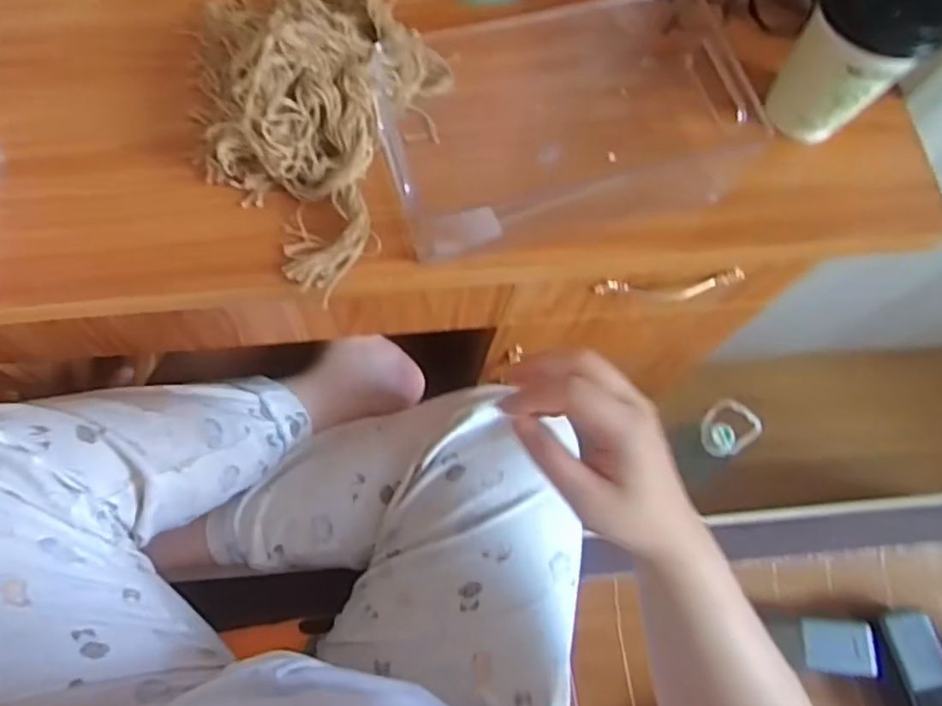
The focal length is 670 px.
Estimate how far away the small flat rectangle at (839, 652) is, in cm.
69.8
